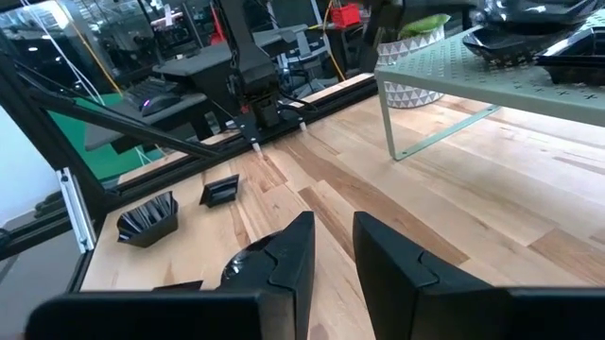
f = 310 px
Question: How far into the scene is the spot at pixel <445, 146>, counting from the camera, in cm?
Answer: 44.1 centimeters

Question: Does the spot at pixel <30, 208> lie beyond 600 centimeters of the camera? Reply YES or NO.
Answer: NO

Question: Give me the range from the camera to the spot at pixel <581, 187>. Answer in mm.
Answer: 307 millimeters

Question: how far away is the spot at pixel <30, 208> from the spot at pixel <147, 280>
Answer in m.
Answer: 3.639 meters

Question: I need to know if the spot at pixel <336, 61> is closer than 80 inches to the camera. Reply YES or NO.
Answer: NO

